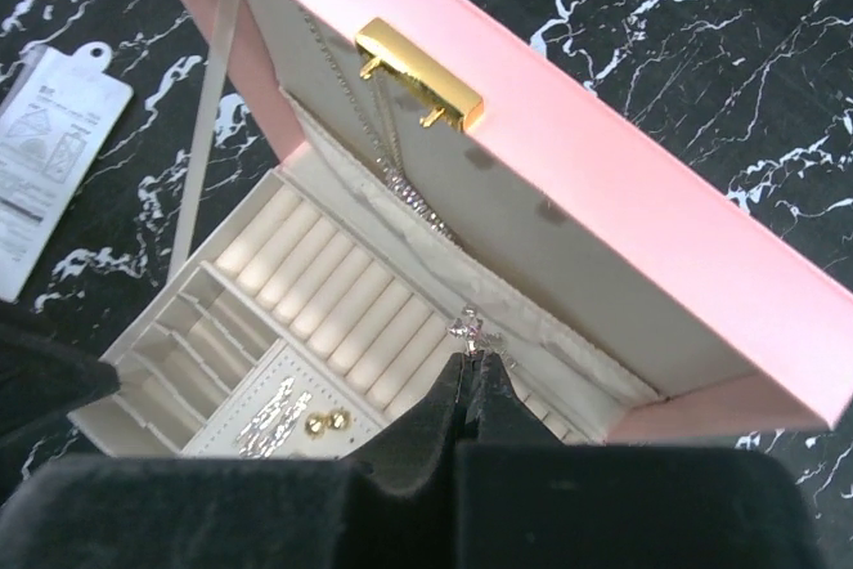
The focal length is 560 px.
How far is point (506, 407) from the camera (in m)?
0.101
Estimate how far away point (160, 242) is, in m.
0.380
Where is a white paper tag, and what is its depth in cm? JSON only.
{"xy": [41, 140], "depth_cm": 38.4}
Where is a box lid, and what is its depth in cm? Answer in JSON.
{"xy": [564, 198], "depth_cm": 12.0}
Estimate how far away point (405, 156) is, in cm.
21.7
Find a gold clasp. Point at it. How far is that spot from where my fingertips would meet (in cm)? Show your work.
Where the fingertips would meet: pixel (473, 364), depth ≈ 14.9 cm
Gold clasp: pixel (394, 54), depth ≈ 12.0 cm
Forward = object depth - fingertip depth = 12.0 - 14.9 = -2.9 cm
Right of the fingertips ≈ -1.6 cm
Down from the fingertips ≈ -7.0 cm
Distance = √(forward² + right² + down²) = √((-2.9)² + (-1.6)² + (-7.0)²) = 7.7 cm
